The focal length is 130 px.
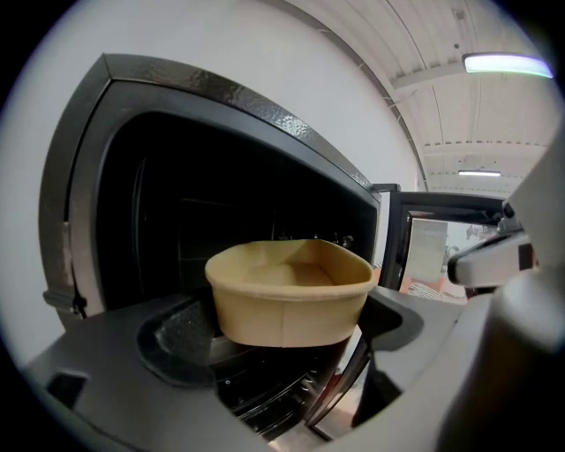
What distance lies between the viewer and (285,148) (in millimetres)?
81

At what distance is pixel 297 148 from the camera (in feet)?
0.284

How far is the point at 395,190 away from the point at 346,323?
0.231m

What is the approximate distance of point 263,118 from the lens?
0.067 m

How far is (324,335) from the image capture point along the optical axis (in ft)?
0.240

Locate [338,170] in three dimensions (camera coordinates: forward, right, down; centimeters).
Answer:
(12.3, 5.5, -5.4)

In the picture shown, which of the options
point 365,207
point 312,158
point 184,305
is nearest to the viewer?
point 184,305

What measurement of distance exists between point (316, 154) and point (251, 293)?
109 mm

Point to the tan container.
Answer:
(290,288)

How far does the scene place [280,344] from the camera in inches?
2.90

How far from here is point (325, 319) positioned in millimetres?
71

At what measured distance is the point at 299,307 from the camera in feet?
0.224

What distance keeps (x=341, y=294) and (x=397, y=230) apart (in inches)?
7.90

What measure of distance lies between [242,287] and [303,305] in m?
0.036

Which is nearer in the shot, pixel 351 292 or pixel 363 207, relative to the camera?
pixel 351 292

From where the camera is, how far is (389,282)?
0.193 metres

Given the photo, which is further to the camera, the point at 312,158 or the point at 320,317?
the point at 312,158

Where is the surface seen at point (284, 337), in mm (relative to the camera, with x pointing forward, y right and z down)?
(73, 0, 76)
